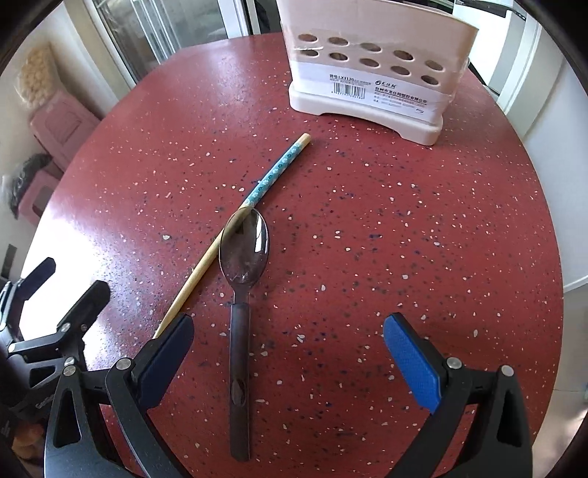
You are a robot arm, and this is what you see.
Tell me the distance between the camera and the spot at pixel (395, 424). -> 9.9 cm
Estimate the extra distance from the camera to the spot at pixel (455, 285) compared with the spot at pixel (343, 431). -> 2.3 cm
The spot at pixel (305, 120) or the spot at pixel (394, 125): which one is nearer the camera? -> the spot at pixel (394, 125)
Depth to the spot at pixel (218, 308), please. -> 13.8 cm
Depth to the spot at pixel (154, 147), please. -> 20.9 cm
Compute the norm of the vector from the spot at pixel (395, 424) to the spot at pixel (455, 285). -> 10.2 cm
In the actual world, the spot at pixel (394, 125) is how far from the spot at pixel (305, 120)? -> 8.6 cm
